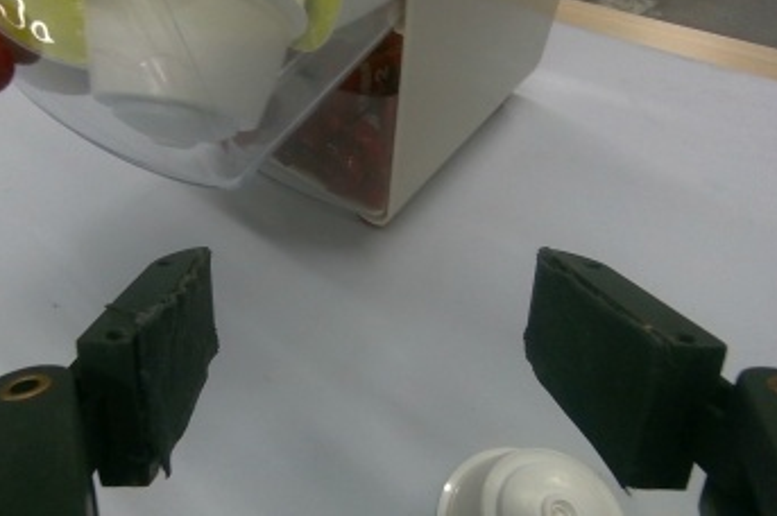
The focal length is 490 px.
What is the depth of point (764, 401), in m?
0.059
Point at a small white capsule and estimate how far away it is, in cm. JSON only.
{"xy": [531, 485], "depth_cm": 12.9}
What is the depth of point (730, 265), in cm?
21.4
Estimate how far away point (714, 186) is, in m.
0.246
